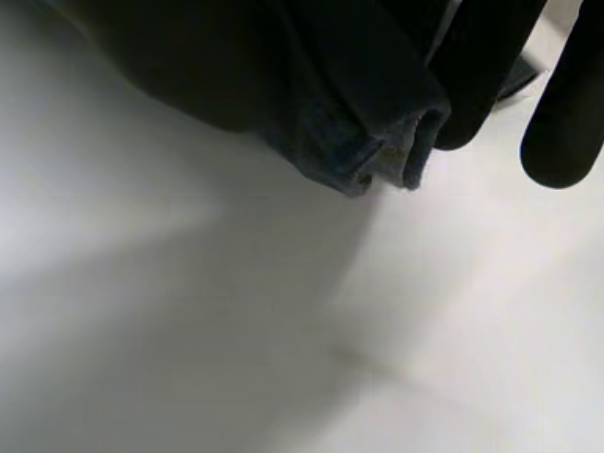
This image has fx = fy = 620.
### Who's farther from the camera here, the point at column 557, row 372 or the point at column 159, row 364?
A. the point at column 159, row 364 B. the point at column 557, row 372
B

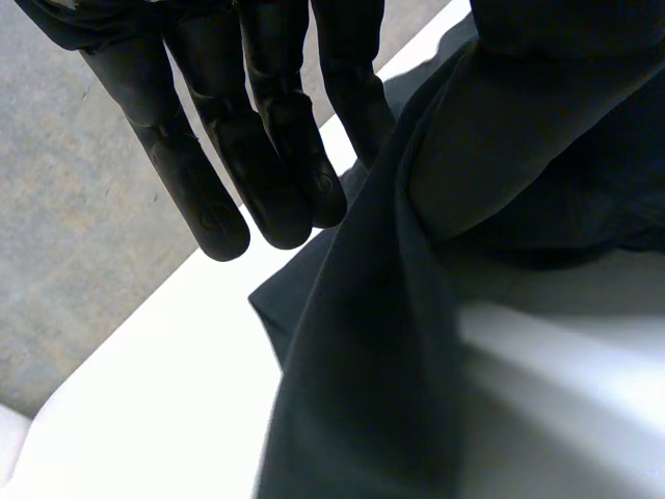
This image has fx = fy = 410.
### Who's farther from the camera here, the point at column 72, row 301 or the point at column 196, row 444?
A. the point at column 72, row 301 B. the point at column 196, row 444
A

